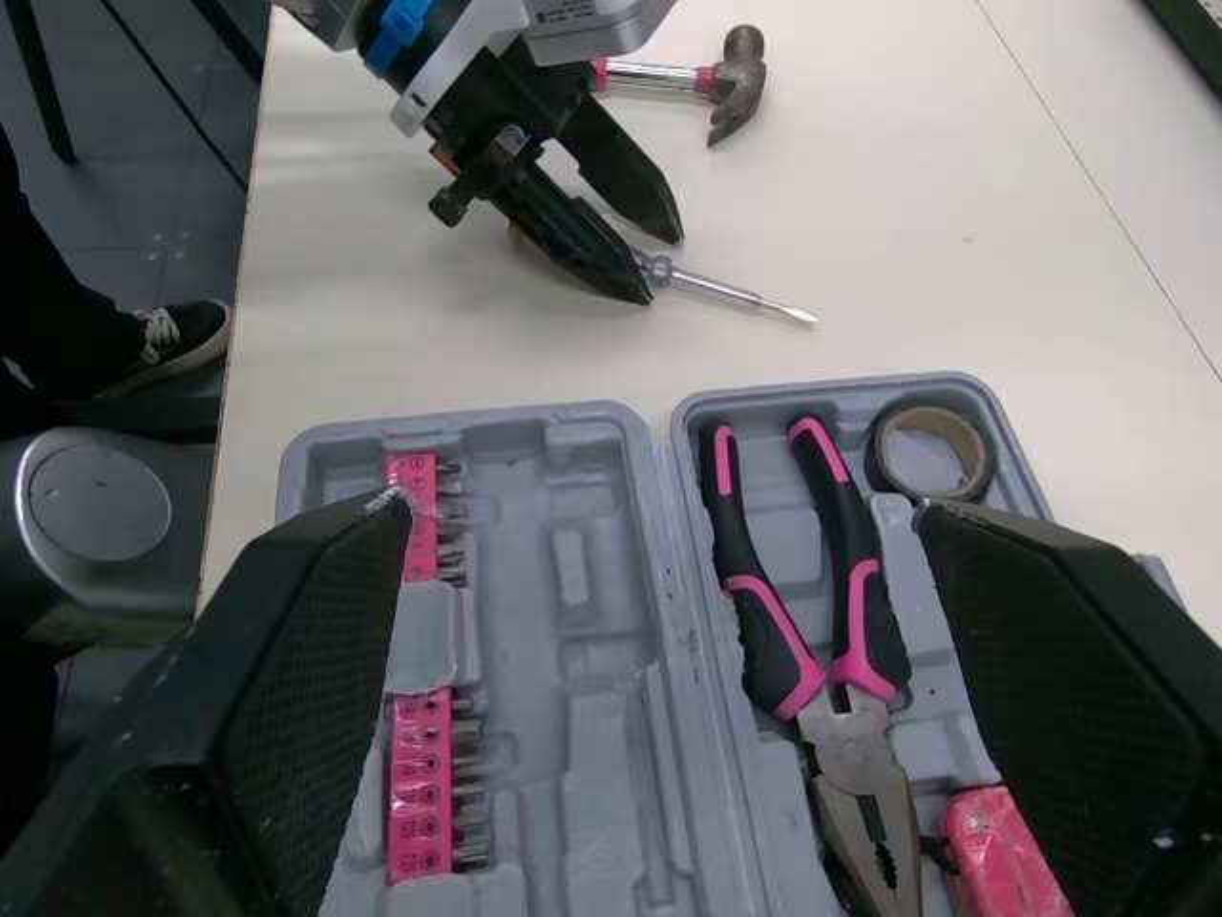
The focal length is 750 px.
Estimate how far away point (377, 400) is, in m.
0.278
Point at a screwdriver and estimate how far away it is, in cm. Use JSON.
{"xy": [659, 272], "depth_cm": 30.6}
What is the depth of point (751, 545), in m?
0.240
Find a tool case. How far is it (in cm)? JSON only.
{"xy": [642, 793], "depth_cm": 20.5}
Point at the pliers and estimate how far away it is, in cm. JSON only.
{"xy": [837, 705], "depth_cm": 21.9}
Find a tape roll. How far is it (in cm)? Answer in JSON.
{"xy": [940, 421], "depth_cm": 26.9}
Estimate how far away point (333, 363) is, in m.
0.287
